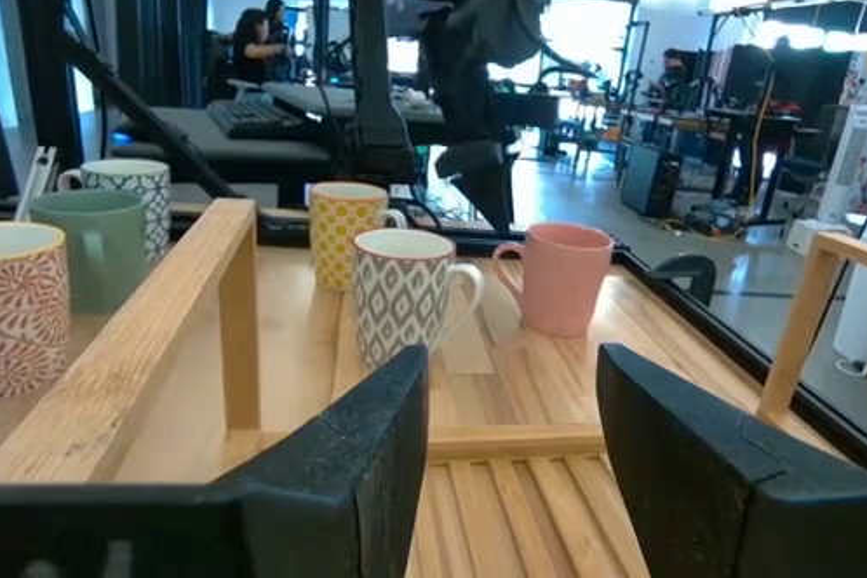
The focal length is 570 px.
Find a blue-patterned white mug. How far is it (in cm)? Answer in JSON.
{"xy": [140, 176], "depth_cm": 58.8}
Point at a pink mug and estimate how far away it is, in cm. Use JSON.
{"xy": [564, 253], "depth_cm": 54.9}
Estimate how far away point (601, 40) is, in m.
5.01
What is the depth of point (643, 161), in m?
4.76
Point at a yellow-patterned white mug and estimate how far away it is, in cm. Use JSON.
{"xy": [349, 206], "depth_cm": 58.6}
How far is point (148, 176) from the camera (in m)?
0.59
